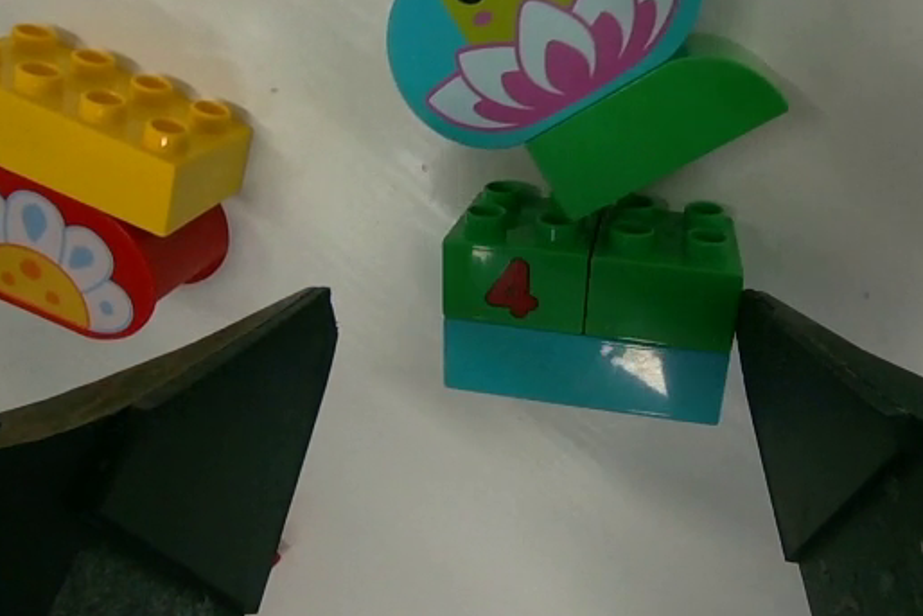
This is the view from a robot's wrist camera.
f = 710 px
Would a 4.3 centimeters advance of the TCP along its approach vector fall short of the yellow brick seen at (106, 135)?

No.

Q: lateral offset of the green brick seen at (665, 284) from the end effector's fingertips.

2.8 centimeters right to line up with the green brick seen at (665, 284).

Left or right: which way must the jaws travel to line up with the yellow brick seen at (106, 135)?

Left, as far as I can tell.

